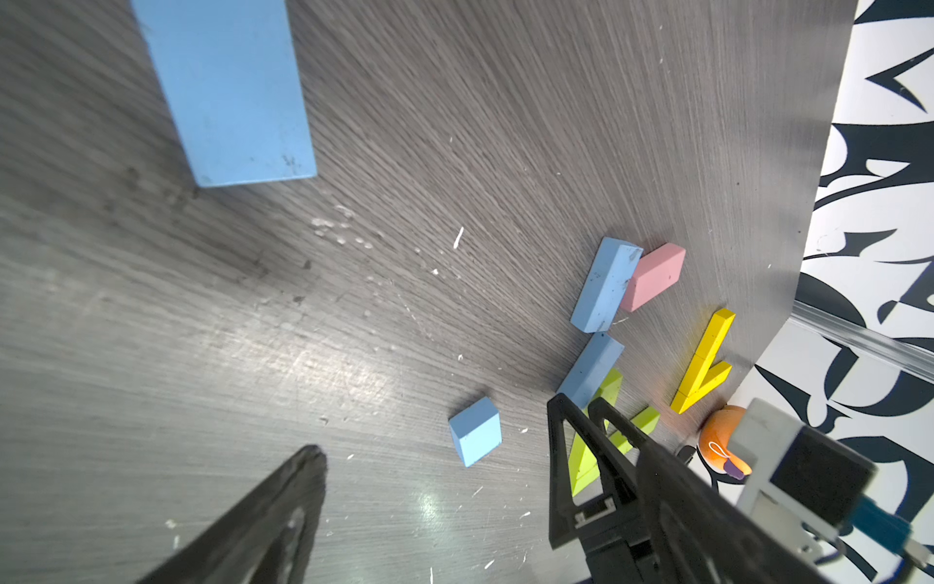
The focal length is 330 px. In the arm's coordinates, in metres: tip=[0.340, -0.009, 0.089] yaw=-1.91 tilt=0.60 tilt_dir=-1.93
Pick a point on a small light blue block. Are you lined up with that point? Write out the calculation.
Small light blue block: pixel (618, 254)
Spot straight below the gripper: (383, 334)
Offset right in the picture ≈ 0.143 m
Offset up in the picture ≈ 0.008 m
Picture right, in the arm's axes = (cos(yaw), sin(yaw)) = (cos(-1.91), sin(-1.91)) = (-0.333, -0.943)
Picture up, in the arm's axes = (-sin(yaw), cos(yaw)) = (0.943, -0.333)
Move = offset right * picture right + offset up * picture up = 0.143 * (-0.333, -0.943) + 0.008 * (0.943, -0.333) = (-0.040, -0.138) m
Target = tip + move = (0.340, -0.009) + (-0.040, -0.138) = (0.300, -0.147) m
Distance to move = sqrt((-0.040)^2 + (-0.138)^2) = 0.144 m
Lined up (within 0.02 m)? 0.144 >= 0.02, so no
